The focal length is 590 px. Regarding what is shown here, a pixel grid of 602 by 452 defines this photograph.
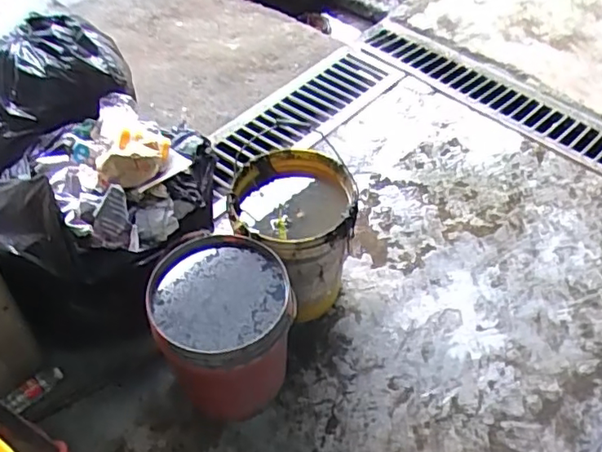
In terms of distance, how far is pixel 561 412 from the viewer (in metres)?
1.499

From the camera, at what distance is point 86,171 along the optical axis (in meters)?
1.440

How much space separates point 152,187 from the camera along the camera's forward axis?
143.4cm

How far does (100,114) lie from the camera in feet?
5.330

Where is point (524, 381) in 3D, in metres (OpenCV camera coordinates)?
(0.584, 0.407, 1.556)

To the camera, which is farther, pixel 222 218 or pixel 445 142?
pixel 445 142

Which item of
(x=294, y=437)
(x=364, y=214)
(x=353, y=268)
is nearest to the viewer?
(x=294, y=437)

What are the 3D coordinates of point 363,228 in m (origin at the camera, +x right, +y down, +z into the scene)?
(0.206, 0.009, 1.966)

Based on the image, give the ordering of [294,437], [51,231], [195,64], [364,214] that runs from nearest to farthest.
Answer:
1. [51,231]
2. [294,437]
3. [364,214]
4. [195,64]

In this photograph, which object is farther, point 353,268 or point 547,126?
point 547,126

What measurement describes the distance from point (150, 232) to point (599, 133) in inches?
71.46

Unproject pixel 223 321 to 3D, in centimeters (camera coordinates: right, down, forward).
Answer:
(-16.4, 20.2, 126.6)

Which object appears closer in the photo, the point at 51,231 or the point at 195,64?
the point at 51,231

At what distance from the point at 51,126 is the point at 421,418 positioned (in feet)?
4.325

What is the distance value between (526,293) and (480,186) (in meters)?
0.481

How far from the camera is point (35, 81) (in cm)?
178.4

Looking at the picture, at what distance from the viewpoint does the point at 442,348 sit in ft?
5.290

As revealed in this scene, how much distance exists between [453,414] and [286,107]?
4.877 feet

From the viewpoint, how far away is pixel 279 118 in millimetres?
2442

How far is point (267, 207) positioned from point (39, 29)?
3.084 ft

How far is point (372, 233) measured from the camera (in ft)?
6.420

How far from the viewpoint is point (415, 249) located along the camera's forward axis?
1893mm

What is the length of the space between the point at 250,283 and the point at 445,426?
0.616 meters
